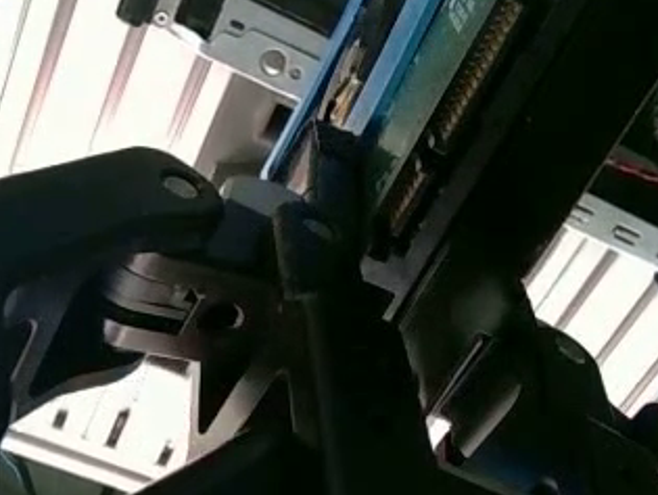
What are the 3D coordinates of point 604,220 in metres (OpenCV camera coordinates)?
(0.108, -0.011, 0.323)

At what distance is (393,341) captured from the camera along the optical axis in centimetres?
9.7

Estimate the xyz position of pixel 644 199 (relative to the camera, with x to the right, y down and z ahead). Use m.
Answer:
(0.126, -0.019, 0.329)

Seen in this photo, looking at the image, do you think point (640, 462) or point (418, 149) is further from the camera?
point (418, 149)

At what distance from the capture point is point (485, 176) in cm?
12.2

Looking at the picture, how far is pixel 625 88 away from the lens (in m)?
0.114

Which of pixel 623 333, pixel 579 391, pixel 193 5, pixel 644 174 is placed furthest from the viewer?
pixel 623 333

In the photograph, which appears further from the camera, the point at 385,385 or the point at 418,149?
the point at 418,149

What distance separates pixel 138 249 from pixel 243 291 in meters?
0.016

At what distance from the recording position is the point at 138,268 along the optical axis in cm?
10.6

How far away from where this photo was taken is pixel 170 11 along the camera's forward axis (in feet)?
0.968

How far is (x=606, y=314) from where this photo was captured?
0.549 m

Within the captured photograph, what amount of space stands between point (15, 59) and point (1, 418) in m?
0.451

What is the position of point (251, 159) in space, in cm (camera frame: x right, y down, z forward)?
(-4.6, -5.2, 49.5)

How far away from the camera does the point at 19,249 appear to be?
0.289 feet

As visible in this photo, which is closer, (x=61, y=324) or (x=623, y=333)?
(x=61, y=324)

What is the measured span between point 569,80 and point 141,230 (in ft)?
0.200

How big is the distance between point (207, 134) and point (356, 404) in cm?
42.5

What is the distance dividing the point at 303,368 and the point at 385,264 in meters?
0.045

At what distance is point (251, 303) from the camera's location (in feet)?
0.370

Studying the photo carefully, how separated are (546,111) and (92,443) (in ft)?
1.826

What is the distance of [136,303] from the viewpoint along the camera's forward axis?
0.354 ft

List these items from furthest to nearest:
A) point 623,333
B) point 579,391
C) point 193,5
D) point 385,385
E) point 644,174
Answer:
point 623,333 → point 644,174 → point 193,5 → point 579,391 → point 385,385
